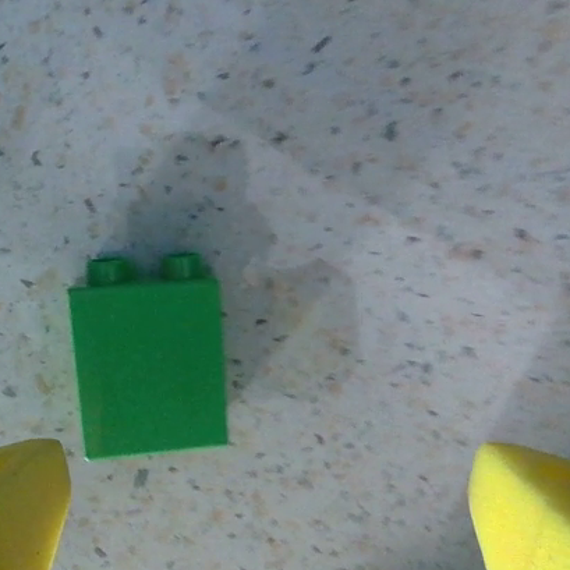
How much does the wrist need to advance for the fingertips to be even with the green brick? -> 27 millimetres
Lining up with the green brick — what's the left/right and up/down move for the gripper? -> left by 25 millimetres, then up by 3 millimetres
